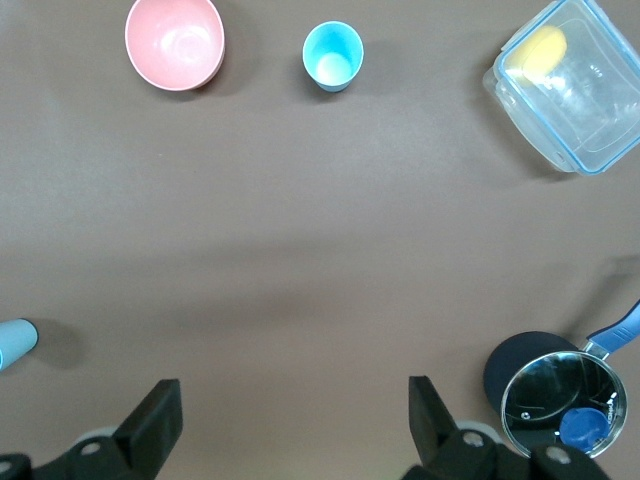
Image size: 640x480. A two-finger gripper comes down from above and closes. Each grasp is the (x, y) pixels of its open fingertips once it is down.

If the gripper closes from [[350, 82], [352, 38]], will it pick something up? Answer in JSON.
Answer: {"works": false, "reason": "too_narrow"}

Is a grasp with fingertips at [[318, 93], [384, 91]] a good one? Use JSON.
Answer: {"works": false, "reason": "slips"}

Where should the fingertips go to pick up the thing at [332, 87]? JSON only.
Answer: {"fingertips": [[299, 62], [366, 57]]}

